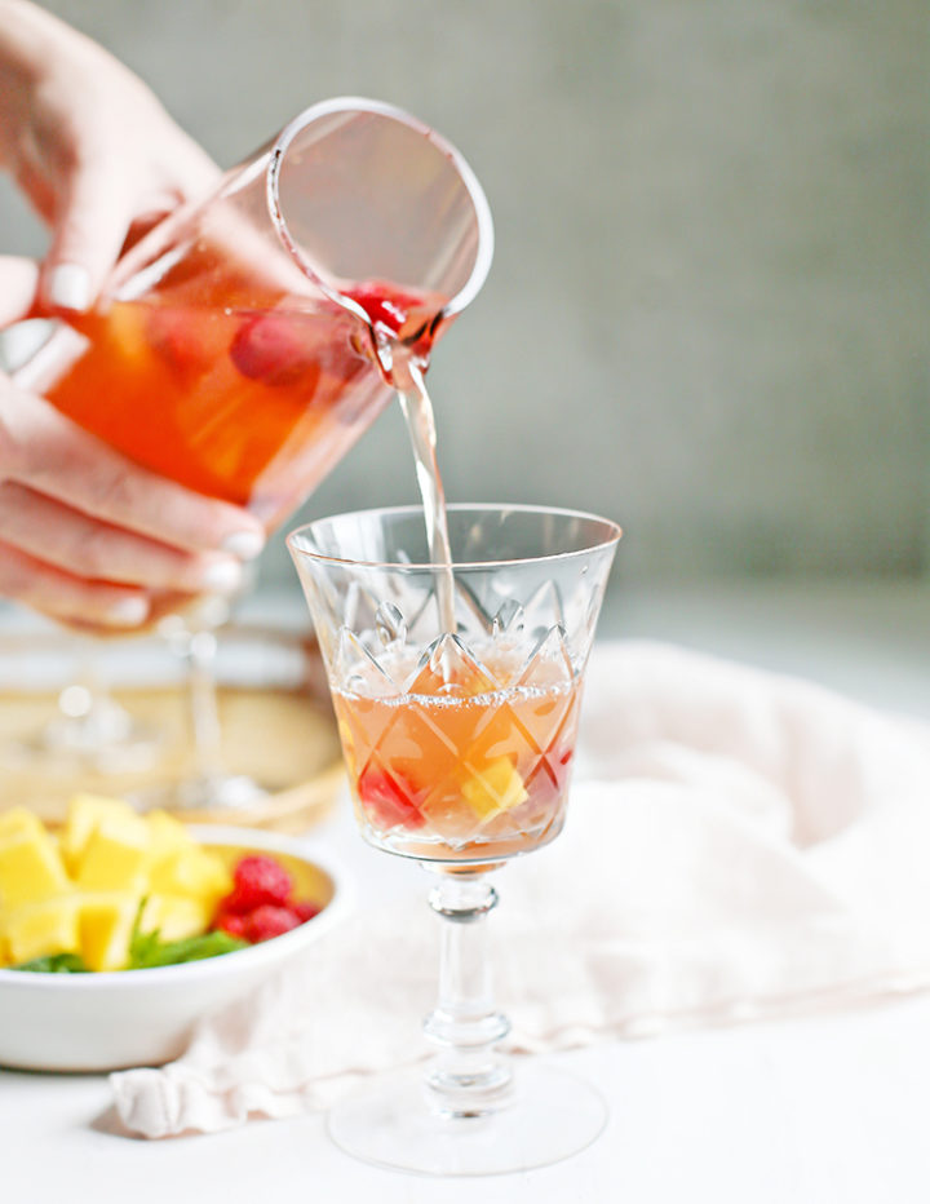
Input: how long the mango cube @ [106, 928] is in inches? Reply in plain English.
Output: It's 0.8 inches long.
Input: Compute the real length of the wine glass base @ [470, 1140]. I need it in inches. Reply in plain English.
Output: I'd put the wine glass base @ [470, 1140] at 2.7 inches.
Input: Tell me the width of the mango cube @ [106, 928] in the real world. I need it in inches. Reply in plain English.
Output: About 0.6 inches, judging by the image.
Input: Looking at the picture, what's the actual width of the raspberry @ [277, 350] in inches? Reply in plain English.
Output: I'd put it at 0.8 inches.
